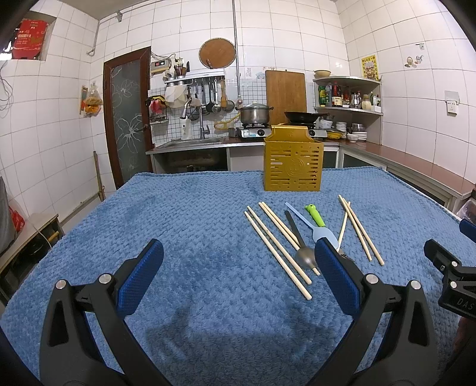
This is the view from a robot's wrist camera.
(1) how far away is the yellow slotted utensil holder at [293, 166] from the camera in this shot
(1) 44.5 centimeters (2) 20.8 centimeters
Solution: (1)
(2) Test: the pot at [254, 114] width greater than 30 centimeters?
(1) No (2) Yes
Solution: (1)
